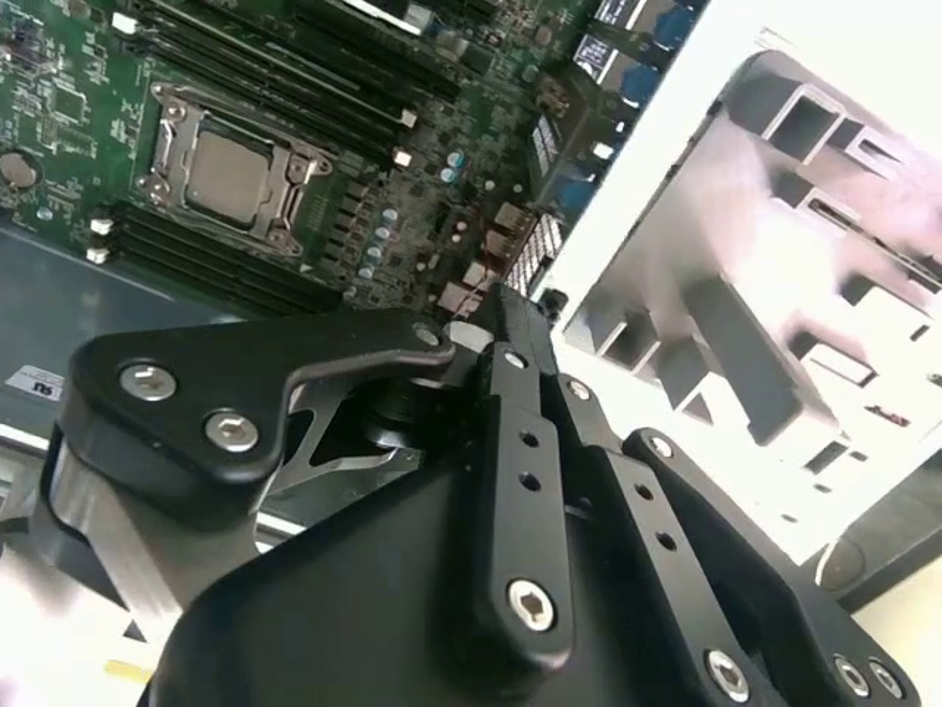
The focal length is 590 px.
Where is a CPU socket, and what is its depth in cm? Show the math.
Position in the image: (230, 176)
Edges: (206, 231), (249, 108)
Size in the image = sqrt((249 - 206)^2 + (231 - 108)^2) = 130 px
True size: about 7.8 cm
Depth = focal length * true size / size in the image = 590 * 7.8 / 130 = 35.4 cm
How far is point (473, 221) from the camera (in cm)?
34.1
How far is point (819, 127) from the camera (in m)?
0.289
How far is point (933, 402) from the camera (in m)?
0.424
